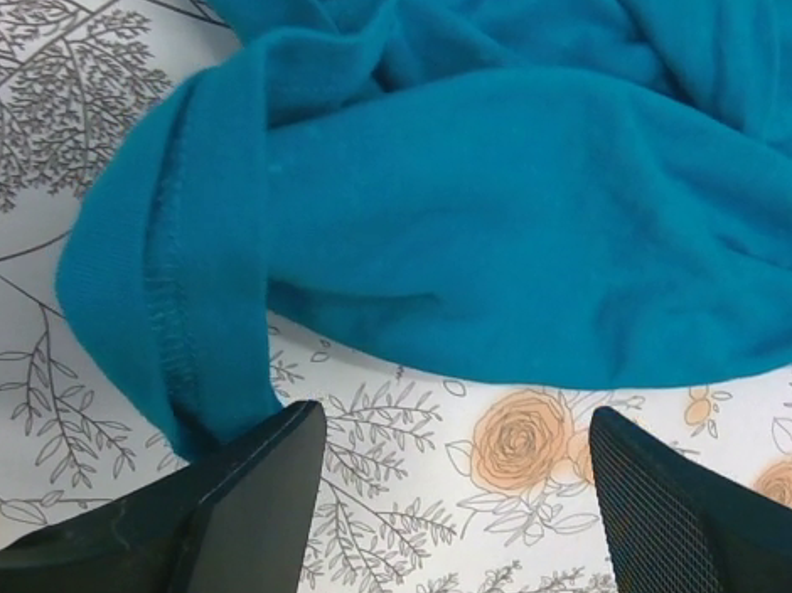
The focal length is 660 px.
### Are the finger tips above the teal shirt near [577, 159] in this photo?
no

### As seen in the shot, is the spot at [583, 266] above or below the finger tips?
above

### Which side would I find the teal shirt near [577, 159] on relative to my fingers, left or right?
right

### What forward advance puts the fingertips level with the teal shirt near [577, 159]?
73 mm

